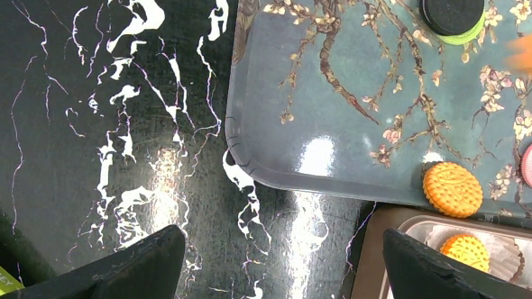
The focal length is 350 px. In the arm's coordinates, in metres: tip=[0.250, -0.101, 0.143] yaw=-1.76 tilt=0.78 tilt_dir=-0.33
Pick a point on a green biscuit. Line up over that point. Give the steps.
Green biscuit: pixel (470, 33)
Going straight down, the gripper lands at: (263, 197)
Error right in the picture ≈ 0.157 m
Error up in the picture ≈ 0.131 m
Picture right, in the arm's axes = (cos(yaw), sin(yaw)) = (cos(-1.76), sin(-1.76)) = (-0.188, -0.982)
Picture up, in the arm's axes = (-sin(yaw), cos(yaw)) = (0.982, -0.188)
Move = error right × picture right + error up × picture up = 0.157 × (-0.188, -0.982) + 0.131 × (0.982, -0.188) = (0.099, -0.179) m
New position = tip + move = (0.250, -0.101) + (0.099, -0.179) = (0.349, -0.280) m
Distance to move = √(0.099² + (-0.179)²) = 0.205 m
Lined up before moving (within 0.02 m)? 0.205 ≥ 0.02, so no
